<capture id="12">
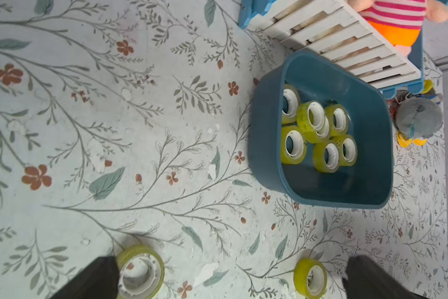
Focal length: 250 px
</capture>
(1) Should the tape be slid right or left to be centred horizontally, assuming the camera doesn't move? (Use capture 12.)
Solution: right
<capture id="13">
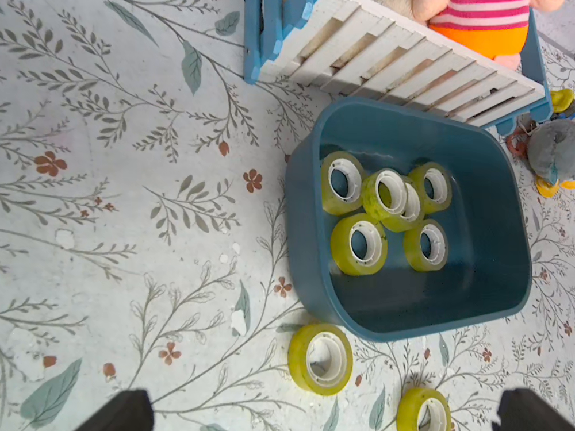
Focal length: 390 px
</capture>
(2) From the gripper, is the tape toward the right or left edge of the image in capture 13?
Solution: right
